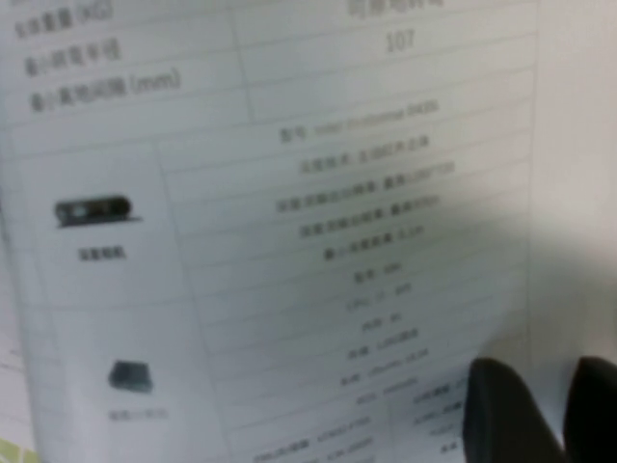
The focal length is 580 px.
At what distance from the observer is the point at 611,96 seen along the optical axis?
0.11m

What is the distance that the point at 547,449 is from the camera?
8.2cm

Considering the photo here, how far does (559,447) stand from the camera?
83 millimetres

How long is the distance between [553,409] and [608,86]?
0.07 m

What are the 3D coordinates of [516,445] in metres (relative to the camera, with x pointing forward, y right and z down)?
(0.083, 0.030, 0.028)

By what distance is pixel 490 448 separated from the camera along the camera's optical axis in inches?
3.26

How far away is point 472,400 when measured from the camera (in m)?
0.11

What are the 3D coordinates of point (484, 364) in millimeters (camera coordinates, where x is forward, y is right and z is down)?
(112, 34, 23)

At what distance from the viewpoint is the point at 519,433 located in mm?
86

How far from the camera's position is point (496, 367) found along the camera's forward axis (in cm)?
11.0

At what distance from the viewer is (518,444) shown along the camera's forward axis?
3.29 inches

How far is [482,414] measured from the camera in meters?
0.10

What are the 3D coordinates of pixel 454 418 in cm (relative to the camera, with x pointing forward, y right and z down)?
(12.5, 3.1, 3.7)
